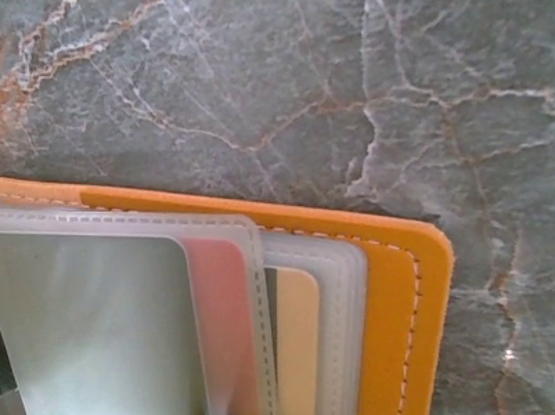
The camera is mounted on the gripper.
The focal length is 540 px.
Q: Any thin pocket in view?
A: yes
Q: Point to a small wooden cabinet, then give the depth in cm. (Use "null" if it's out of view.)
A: null
Q: Please tell me the depth of the reddish card seen at <222, 306> as seen from the camera. (Use "null" if it's out of view.)
A: 8.1 cm
Q: Point <433, 252> — depth?
A: 7.4 cm
